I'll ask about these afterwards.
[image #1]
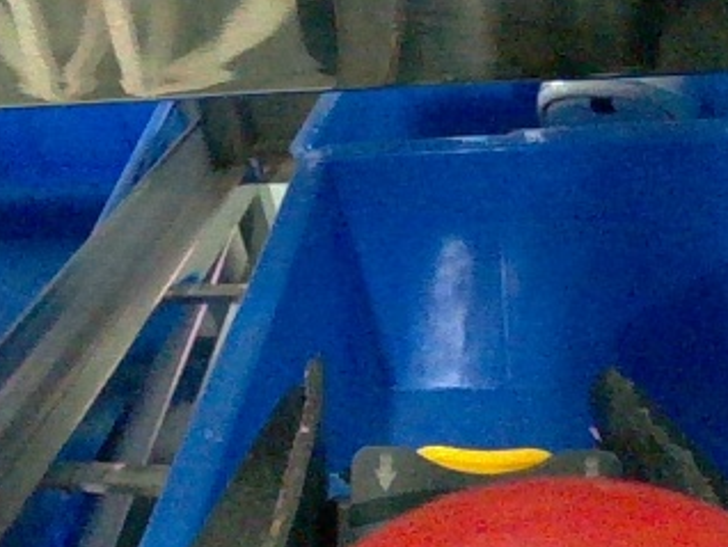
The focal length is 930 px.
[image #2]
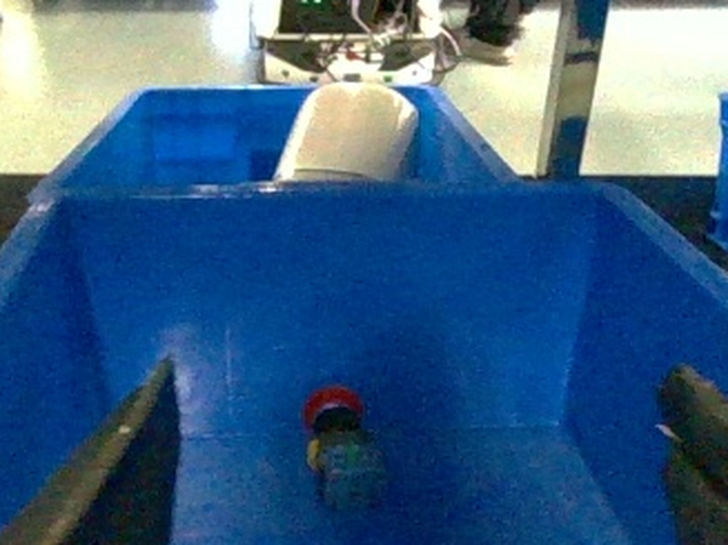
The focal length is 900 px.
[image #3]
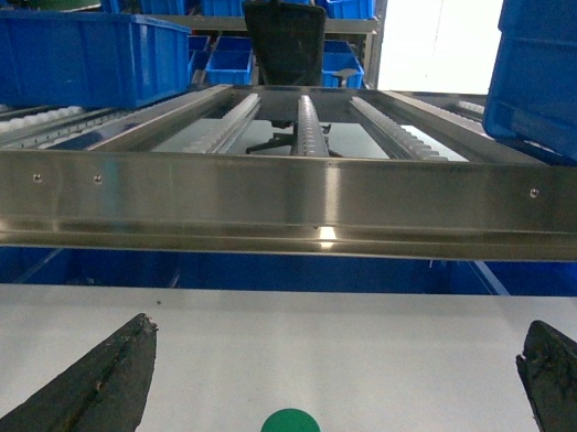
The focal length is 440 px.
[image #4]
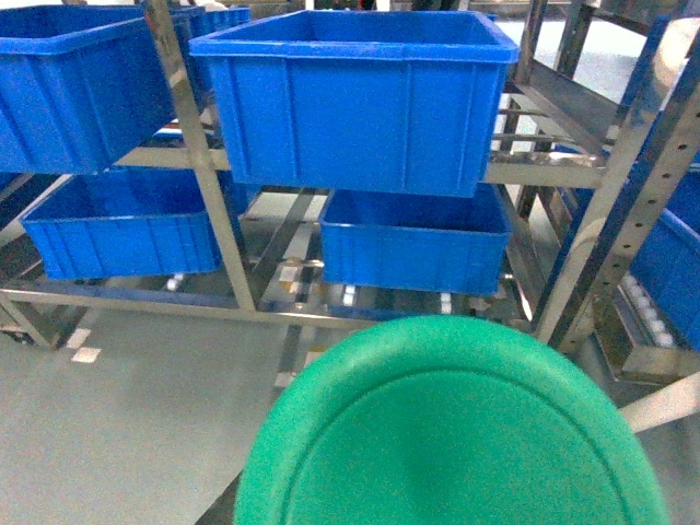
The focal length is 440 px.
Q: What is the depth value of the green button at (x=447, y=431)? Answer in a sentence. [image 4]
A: I'd say 9.6 cm.
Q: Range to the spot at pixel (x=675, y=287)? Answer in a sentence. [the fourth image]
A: The camera is 86.6 cm from the spot at pixel (x=675, y=287).
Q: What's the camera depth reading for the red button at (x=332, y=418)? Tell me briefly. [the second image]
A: 57.9 cm.
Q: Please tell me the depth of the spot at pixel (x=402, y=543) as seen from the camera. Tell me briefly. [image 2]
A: Estimated at 51.5 cm.
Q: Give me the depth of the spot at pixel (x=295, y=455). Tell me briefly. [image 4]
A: Looks like 9.1 cm.
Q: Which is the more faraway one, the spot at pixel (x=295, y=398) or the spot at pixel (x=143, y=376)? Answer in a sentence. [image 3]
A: I think the spot at pixel (x=295, y=398).
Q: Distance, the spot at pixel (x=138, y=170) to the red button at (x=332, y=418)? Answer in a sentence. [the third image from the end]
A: That's roughly 41.0 cm.
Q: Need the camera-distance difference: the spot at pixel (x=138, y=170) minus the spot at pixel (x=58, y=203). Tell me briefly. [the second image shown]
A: 35.4 cm farther.
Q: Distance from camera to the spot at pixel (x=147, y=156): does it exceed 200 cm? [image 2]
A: no
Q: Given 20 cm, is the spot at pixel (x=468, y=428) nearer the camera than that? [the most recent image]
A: yes
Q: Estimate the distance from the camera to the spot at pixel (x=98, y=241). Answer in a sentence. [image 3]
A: Its depth is about 43.2 cm.
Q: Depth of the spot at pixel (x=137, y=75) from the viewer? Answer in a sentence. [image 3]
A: I'd say 89.5 cm.
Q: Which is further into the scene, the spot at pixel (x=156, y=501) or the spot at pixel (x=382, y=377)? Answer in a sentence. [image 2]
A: That's the spot at pixel (x=382, y=377).
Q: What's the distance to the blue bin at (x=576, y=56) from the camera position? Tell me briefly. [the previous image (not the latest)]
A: Approximately 40.0 cm.
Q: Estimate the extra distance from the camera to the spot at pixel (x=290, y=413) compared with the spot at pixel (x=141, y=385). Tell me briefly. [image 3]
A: About 18.4 cm further away.
